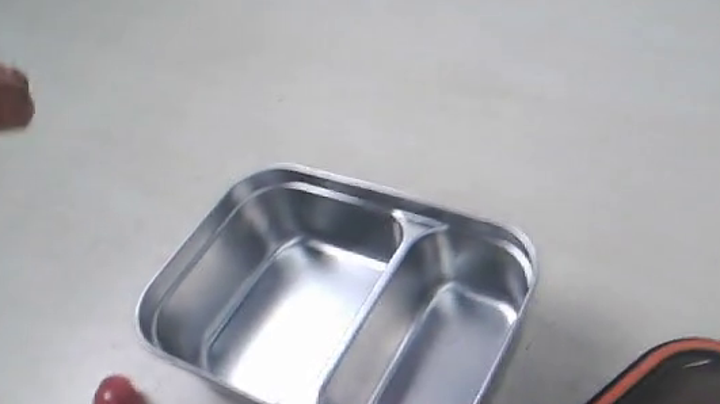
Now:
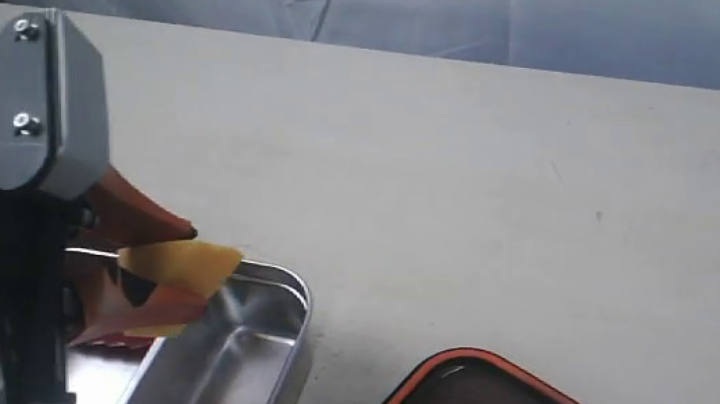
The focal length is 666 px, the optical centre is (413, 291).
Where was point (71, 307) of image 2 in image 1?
moved
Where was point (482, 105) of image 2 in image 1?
out of view
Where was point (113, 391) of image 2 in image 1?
[322, 333]
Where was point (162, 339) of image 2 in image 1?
[379, 289]
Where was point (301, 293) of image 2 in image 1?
[525, 255]
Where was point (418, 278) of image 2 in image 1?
[650, 249]
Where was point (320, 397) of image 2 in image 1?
[532, 371]
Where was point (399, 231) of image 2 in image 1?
[630, 193]
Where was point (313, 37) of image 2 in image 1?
out of view
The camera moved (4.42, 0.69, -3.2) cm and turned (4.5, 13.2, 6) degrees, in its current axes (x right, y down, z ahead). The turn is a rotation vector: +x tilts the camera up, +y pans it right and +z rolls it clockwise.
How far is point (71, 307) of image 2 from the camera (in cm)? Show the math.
Match in image 1: it moved, so can't triangulate
Depth by eye ≈ 27.9 cm
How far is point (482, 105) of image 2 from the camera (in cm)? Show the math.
Match in image 1: out of view, so can't triangulate
Depth by eye ≈ 60.4 cm
